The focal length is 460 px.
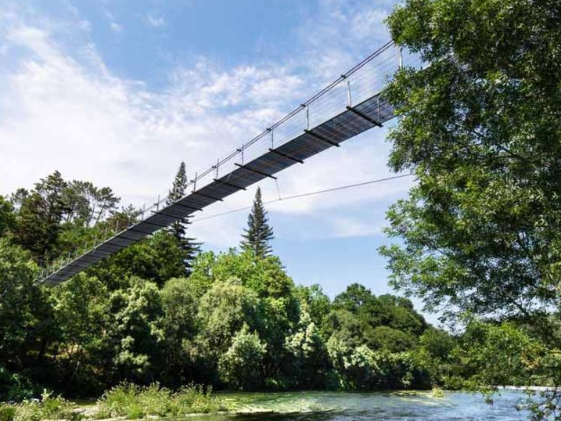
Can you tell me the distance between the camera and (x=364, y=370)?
44.8 metres

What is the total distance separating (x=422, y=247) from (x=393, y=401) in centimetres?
2118

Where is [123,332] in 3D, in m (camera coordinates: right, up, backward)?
(-9.03, -6.94, -25.74)

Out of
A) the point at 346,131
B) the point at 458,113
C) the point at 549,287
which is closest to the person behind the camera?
the point at 458,113

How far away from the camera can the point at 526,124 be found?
645 cm

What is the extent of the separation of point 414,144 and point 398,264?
6.10 meters

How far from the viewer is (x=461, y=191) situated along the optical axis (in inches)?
375

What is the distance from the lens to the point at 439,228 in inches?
408

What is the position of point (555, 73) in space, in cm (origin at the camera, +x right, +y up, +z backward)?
(340, 171, -602)

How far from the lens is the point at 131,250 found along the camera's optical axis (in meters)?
46.9

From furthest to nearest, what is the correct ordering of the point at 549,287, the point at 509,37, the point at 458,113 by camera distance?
1. the point at 549,287
2. the point at 458,113
3. the point at 509,37

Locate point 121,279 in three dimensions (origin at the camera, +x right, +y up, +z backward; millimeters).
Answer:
(-14945, -6475, -42053)

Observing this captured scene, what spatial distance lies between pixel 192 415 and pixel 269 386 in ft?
55.9

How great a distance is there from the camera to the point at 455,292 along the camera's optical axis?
444 inches

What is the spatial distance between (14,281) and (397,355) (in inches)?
1546

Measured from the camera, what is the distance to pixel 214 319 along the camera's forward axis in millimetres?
30940

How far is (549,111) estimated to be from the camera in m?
6.16

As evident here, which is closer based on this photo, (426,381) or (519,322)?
(519,322)

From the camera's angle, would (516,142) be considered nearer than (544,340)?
Yes

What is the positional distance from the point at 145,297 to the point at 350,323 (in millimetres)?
35347

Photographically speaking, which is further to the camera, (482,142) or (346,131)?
(346,131)

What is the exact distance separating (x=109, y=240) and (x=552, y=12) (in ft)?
62.7

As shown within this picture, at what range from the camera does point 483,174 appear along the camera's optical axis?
815 cm
